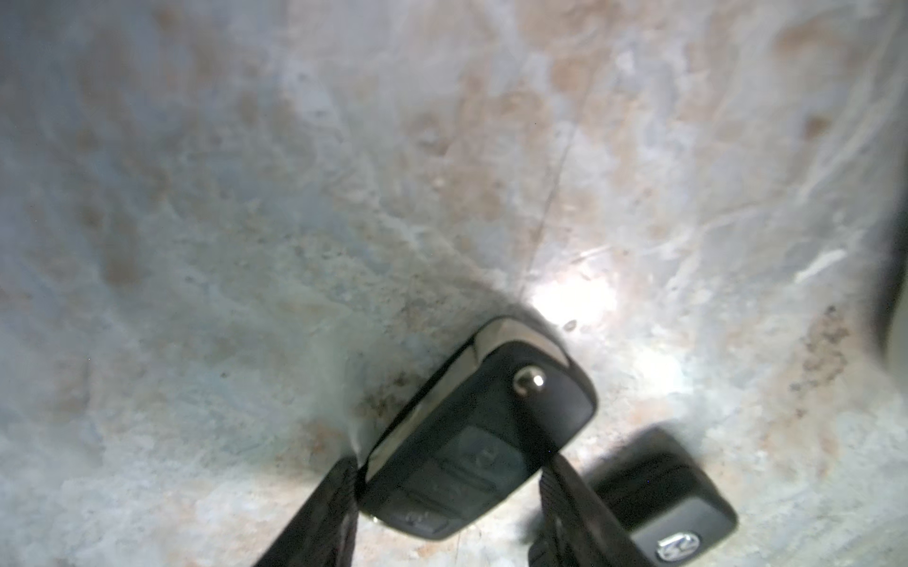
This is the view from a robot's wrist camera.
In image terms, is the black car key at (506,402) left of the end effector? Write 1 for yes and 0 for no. 0
